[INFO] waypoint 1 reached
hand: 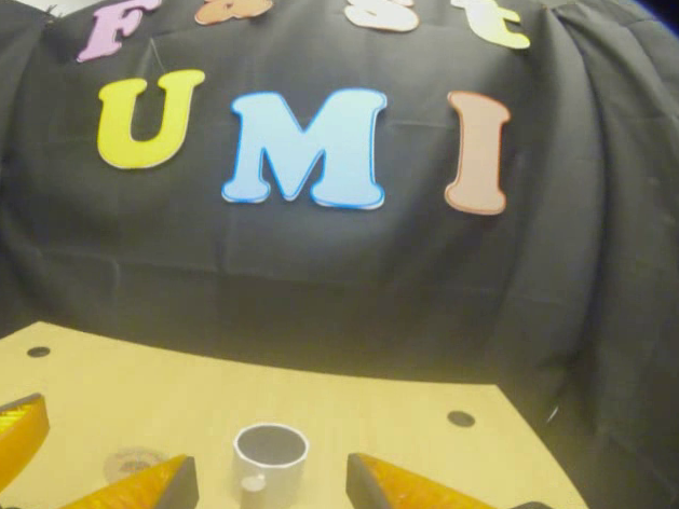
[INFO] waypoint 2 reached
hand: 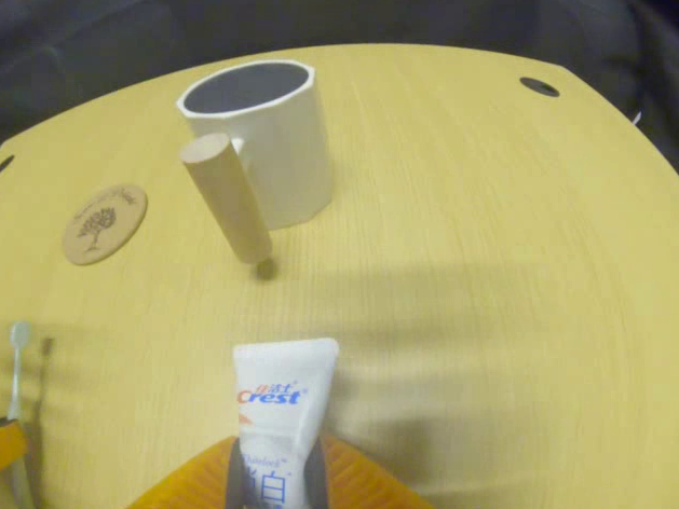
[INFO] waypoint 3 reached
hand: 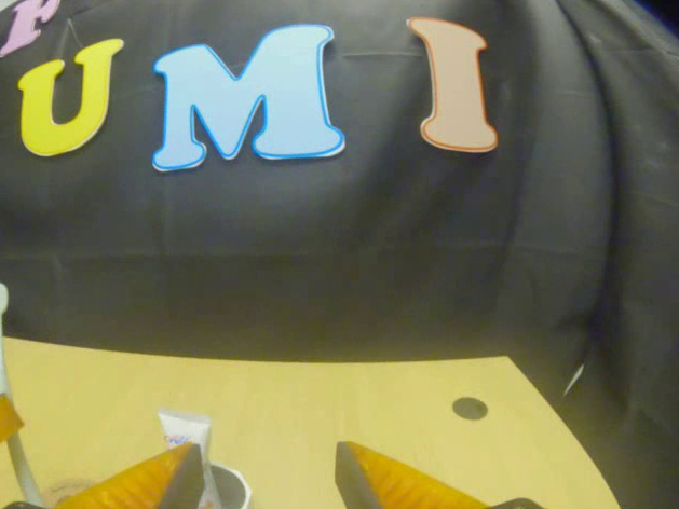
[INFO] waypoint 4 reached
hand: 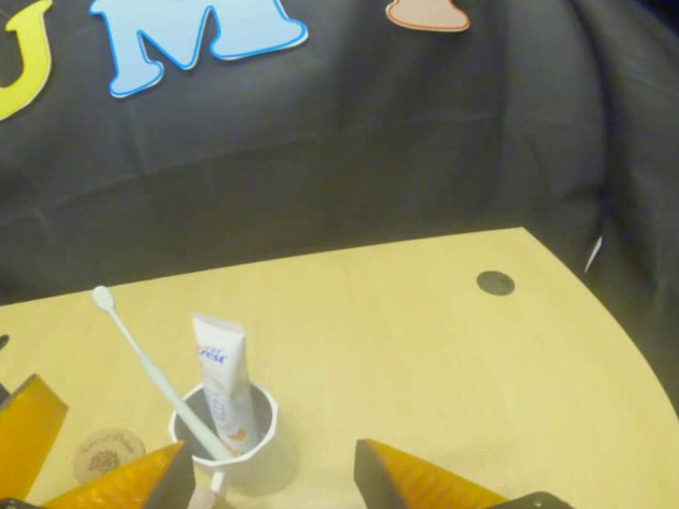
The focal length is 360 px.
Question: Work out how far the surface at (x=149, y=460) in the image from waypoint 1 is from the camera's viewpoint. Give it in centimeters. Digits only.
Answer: 29.5

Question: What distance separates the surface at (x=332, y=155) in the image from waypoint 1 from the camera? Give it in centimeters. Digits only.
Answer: 72.6

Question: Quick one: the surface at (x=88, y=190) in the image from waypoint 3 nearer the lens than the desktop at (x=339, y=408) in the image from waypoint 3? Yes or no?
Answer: No.

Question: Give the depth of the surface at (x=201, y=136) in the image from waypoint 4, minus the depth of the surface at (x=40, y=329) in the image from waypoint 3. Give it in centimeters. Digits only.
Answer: -9.0

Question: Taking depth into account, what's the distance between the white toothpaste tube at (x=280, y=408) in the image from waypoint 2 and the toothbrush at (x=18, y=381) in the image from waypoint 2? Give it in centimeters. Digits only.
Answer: 20.4

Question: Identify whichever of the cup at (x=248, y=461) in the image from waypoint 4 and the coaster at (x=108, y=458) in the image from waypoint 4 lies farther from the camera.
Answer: coaster

